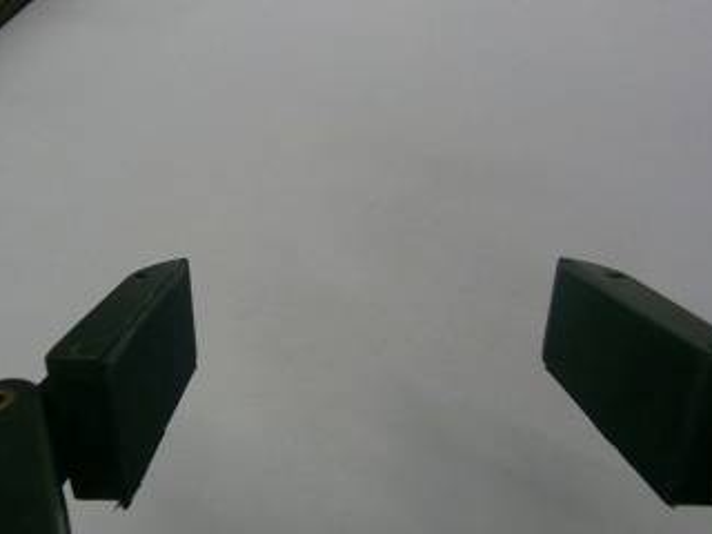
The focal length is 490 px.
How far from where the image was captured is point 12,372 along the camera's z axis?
186 millimetres

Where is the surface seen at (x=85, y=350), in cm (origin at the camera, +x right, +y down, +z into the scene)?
(-3.7, 1.1, 6.4)

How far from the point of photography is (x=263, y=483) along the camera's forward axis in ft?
0.494

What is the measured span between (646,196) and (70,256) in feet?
0.776

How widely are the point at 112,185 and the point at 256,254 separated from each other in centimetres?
9.3

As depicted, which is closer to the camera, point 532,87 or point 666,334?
point 666,334

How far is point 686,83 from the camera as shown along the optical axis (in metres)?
0.200

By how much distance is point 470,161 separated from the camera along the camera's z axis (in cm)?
19.9

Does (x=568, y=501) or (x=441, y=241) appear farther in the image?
(x=441, y=241)

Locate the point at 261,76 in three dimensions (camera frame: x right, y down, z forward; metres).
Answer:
(-0.050, -0.099, 0.249)

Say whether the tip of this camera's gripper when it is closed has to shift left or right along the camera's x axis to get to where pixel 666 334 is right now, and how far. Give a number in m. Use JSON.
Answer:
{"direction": "right", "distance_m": 0.044}

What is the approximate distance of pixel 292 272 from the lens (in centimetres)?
18.7

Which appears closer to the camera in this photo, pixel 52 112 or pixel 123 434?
pixel 123 434

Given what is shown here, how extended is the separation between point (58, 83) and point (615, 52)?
0.300 metres

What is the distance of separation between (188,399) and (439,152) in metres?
0.138

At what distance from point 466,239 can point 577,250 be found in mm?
38

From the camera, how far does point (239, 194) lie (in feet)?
0.695

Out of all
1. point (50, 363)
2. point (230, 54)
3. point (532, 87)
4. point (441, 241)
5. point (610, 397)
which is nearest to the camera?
point (50, 363)

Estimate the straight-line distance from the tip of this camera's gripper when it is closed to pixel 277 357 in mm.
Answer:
70

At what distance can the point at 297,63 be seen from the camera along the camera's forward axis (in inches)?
9.78

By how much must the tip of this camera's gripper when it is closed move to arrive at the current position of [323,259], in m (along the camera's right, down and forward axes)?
(-0.014, -0.009, 0.076)

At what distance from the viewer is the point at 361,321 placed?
173 millimetres

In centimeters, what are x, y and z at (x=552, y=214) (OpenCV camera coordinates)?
(7.2, -1.9, 18.1)

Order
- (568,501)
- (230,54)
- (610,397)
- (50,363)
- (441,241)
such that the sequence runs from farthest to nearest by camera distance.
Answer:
(230,54), (441,241), (568,501), (610,397), (50,363)

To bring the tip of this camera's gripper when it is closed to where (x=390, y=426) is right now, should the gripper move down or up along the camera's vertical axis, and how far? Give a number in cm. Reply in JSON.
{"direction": "down", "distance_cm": 4.4}

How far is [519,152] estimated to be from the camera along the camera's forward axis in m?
0.197

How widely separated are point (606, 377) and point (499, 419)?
2.75 inches
